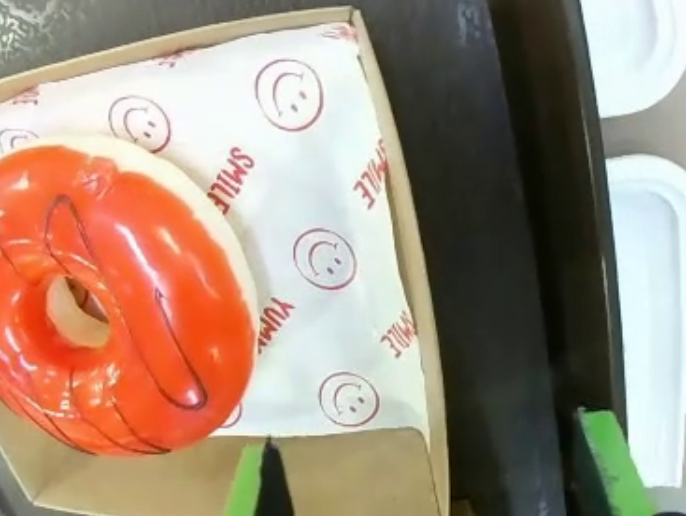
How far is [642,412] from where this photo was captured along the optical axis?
442mm

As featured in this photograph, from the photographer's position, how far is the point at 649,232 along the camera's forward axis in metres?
0.394

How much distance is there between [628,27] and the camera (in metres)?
0.348

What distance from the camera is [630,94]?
363 mm

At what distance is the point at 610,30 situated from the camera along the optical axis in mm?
350

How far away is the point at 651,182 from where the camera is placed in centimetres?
38.0

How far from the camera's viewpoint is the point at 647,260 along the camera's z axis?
0.401 m
